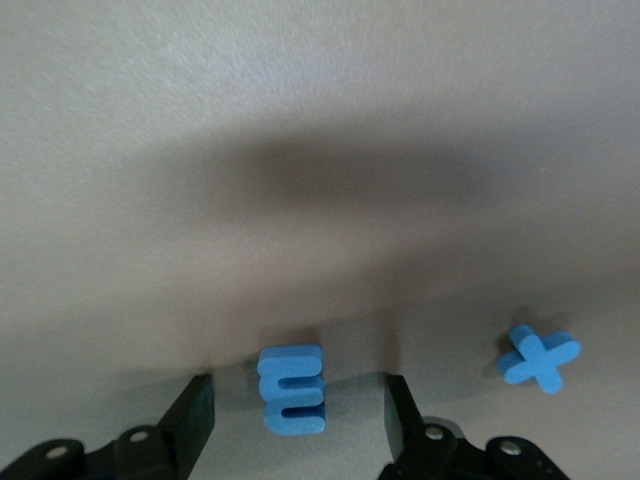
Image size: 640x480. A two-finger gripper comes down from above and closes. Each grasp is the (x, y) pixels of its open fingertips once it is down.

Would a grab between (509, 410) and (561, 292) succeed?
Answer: Yes

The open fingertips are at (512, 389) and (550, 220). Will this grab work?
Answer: No

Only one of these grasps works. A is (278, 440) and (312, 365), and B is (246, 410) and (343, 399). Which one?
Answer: B

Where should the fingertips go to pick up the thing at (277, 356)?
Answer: [[233, 391], [351, 385]]

